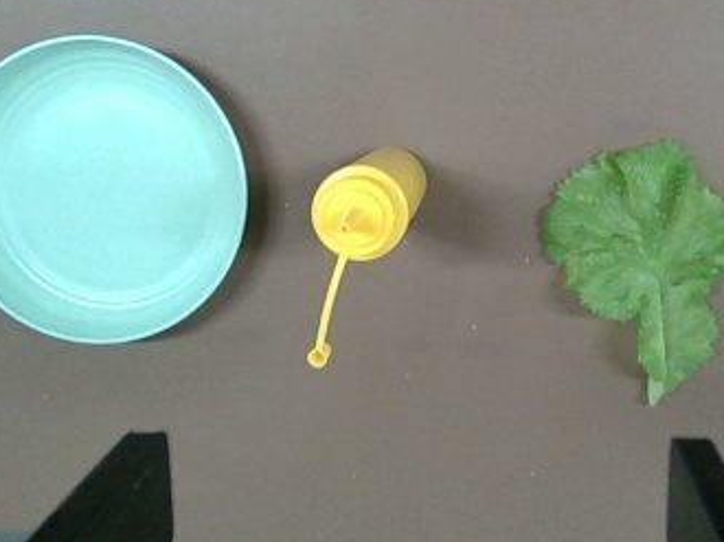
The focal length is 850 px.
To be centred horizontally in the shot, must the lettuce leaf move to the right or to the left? Left.
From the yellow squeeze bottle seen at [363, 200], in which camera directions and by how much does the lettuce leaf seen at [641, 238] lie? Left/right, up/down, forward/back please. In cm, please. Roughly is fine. Right by 16 cm / down by 3 cm / forward by 14 cm.
